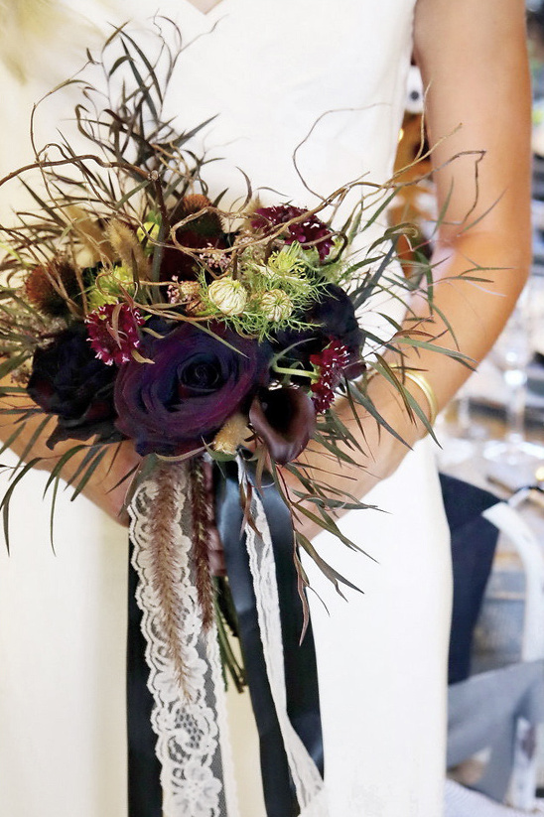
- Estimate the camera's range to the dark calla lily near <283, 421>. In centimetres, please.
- The dark calla lily near <283, 421> sits about 67.4 cm away.
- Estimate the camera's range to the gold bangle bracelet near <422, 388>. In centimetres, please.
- The gold bangle bracelet near <422, 388> sits about 87.6 cm away.
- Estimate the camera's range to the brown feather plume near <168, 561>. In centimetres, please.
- The brown feather plume near <168, 561> sits about 73.3 cm away.
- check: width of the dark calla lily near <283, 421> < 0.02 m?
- no
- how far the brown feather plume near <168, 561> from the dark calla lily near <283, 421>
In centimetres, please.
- Best guess: 12.2 cm.
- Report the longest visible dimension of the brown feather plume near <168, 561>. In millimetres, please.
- I'd put the brown feather plume near <168, 561> at 131 mm.
